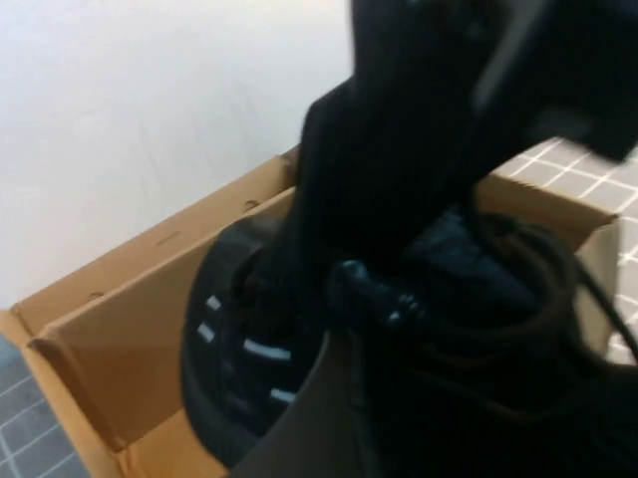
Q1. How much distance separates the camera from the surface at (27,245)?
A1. approx. 55.8cm

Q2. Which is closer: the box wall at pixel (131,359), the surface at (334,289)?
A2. the surface at (334,289)

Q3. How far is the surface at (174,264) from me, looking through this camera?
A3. approx. 42.2cm

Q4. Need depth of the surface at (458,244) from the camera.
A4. approx. 13.1cm

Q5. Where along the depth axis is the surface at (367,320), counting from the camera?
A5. approx. 13.3cm

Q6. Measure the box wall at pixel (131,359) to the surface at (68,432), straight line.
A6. approx. 11.8cm

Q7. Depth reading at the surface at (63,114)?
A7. approx. 53.4cm

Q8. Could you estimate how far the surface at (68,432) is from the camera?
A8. approx. 30.9cm

